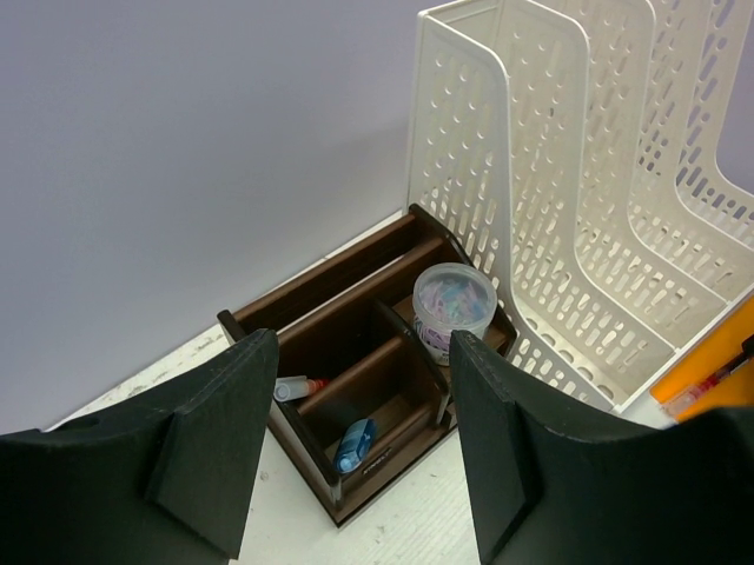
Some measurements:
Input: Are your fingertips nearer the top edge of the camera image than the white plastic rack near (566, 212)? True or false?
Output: False.
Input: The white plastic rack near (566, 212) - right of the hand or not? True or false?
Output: true
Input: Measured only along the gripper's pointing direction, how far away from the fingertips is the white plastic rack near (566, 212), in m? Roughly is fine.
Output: The white plastic rack near (566, 212) is 0.21 meters ahead.
